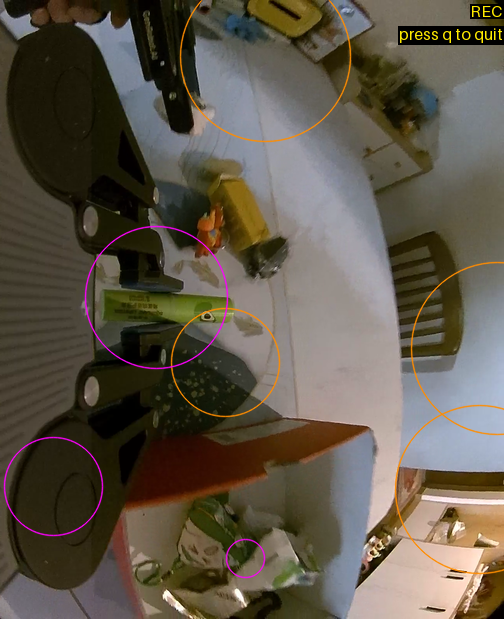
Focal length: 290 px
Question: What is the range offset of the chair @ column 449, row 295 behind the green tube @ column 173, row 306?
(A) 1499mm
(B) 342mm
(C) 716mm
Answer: C

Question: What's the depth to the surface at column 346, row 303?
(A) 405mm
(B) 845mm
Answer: A

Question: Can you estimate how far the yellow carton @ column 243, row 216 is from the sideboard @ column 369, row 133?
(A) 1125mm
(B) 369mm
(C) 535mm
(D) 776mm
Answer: D

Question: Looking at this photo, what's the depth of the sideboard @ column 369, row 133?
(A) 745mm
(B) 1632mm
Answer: A

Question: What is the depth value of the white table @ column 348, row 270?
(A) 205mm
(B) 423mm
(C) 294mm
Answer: B

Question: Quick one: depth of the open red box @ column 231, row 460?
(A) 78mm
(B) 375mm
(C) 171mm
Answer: C

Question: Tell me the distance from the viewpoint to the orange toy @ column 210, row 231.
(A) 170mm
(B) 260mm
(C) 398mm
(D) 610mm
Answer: B

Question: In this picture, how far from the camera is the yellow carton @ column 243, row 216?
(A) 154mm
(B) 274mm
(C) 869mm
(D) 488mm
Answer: B

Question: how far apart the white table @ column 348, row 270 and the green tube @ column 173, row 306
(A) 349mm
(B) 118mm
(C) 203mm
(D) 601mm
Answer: A

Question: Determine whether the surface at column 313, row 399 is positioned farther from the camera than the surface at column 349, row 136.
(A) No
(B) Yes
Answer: A

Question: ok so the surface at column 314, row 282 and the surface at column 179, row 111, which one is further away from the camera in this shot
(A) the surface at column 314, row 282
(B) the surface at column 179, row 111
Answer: A

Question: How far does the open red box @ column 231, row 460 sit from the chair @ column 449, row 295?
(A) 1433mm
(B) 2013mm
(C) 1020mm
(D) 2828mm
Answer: C

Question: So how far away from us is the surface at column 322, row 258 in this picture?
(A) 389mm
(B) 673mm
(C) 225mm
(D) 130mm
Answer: A

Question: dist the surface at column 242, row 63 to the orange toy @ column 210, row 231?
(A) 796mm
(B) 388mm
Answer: B

